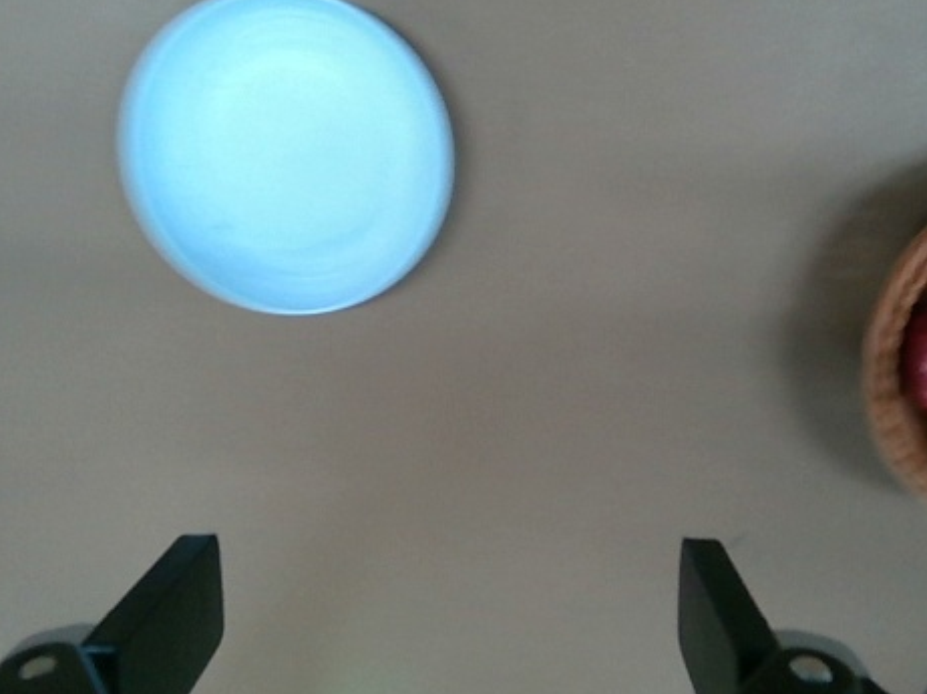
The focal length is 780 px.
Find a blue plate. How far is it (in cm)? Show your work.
Location: (284, 139)
Edge pixels: (119, 150), (451, 150)
Size in pixels = 451 − 119 = 332 px
Physical size ≈ 20.8 cm
Distance = focal length × physical size ÷ size in pixels = 780 × 20.8 ÷ 332 = 48.9 cm
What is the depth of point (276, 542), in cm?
58.0
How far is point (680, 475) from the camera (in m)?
0.56
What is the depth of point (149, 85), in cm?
47.6
